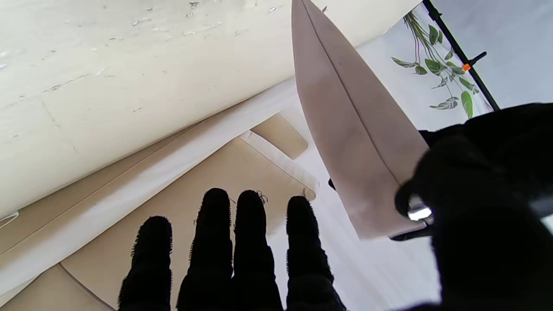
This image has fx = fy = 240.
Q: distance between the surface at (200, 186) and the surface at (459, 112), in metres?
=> 0.857 m.
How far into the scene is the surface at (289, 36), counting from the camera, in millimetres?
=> 369 mm.
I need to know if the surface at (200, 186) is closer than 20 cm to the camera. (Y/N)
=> N.
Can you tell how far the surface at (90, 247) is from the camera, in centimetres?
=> 39.2 cm.
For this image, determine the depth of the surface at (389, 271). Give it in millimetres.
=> 515 mm.
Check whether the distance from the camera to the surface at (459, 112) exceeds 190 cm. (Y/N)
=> N.
